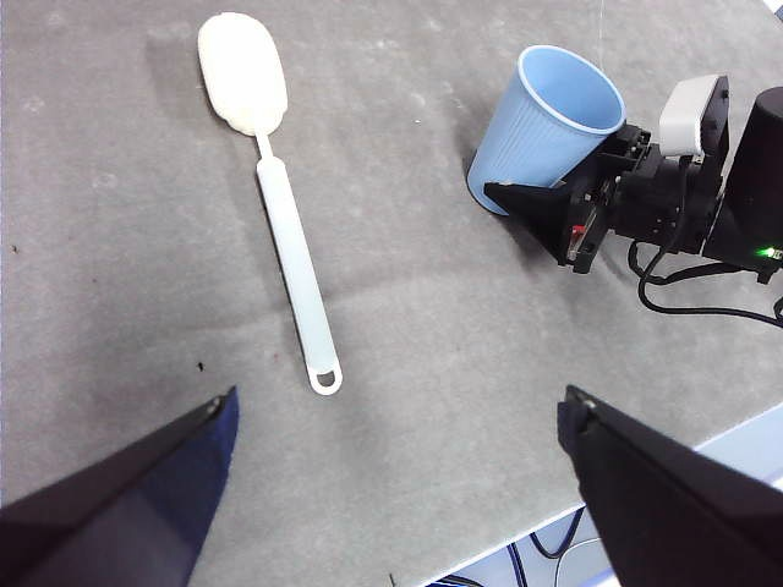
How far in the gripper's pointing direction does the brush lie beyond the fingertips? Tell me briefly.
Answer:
0.229 m.
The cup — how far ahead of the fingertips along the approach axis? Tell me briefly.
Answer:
The cup: 0.248 m.
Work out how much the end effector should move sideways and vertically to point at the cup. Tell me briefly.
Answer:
Needs 0.093 m to the right and 0.055 m up to point at the cup.
